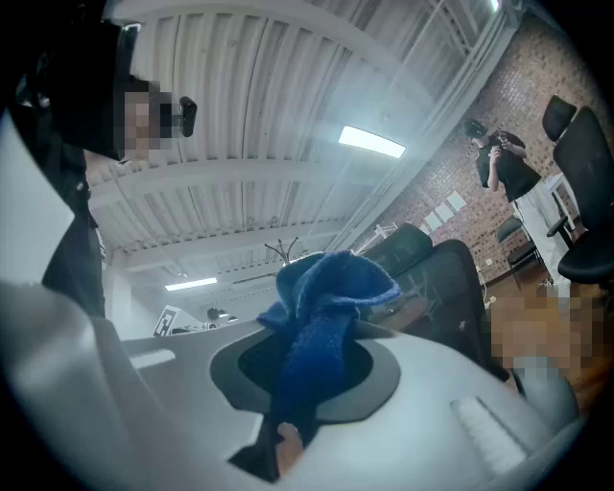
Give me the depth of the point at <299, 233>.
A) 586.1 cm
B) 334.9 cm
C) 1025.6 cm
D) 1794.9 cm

B

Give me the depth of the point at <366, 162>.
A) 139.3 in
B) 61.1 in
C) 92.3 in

C

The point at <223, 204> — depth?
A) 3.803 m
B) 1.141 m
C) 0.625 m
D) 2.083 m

D

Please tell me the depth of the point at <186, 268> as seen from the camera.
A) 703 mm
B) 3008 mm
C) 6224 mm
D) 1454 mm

B

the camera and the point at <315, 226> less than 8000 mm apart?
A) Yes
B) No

A

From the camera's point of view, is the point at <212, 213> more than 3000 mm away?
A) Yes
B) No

B

